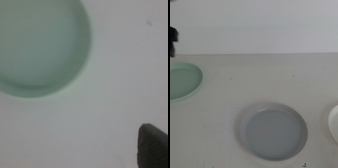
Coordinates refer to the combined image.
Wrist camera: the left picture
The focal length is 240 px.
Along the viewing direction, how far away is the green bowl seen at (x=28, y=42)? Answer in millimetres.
356 millimetres
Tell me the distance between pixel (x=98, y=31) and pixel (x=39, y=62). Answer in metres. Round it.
0.10 metres
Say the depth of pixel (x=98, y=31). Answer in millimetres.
373 millimetres
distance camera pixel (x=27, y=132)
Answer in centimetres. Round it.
34 centimetres
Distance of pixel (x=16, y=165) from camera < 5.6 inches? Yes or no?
no
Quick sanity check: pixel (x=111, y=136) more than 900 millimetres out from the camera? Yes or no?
no
